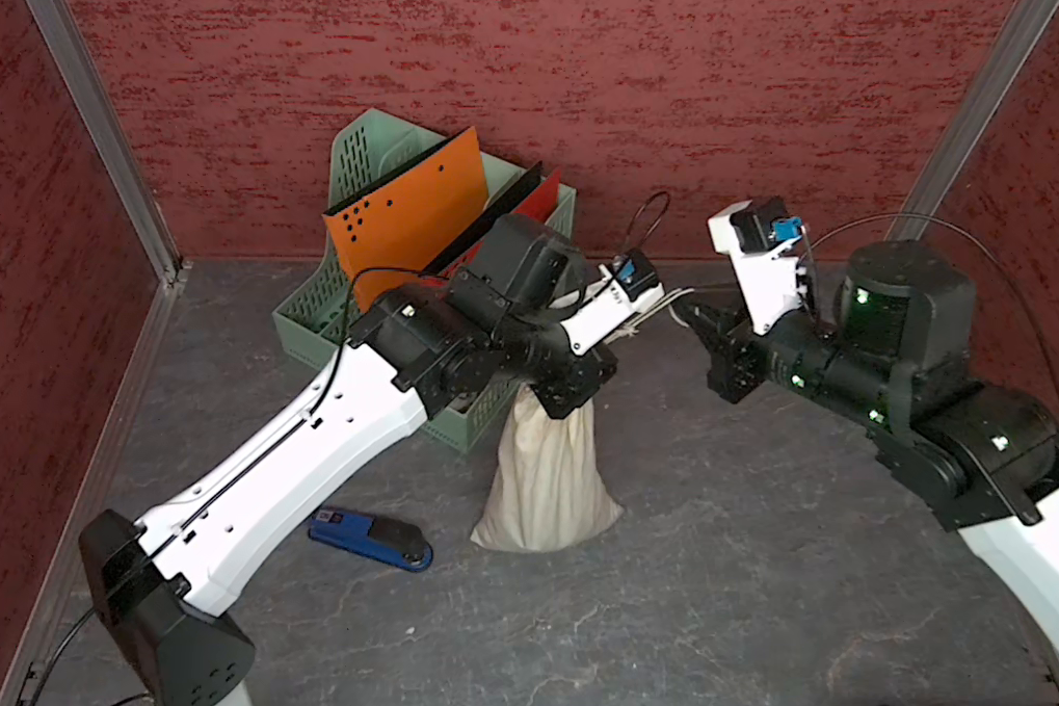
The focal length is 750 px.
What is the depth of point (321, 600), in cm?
88.4
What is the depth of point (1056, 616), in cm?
42.9
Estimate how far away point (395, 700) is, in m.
0.818
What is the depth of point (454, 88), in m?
1.018
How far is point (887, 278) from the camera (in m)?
0.450
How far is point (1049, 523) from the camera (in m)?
0.416
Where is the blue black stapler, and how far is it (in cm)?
(401, 545), 92.4 cm
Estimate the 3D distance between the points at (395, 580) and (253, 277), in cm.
57.0
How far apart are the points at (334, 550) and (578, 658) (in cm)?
31.6
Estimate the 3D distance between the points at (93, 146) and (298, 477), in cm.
81.9
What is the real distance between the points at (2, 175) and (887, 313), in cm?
90.8
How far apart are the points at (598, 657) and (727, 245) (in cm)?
52.9
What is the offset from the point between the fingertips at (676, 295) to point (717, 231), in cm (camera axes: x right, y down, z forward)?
0.7, -4.2, -9.5
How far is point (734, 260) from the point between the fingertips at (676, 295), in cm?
10.7
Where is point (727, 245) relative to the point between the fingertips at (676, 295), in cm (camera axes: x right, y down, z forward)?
1.1, -3.0, -10.6
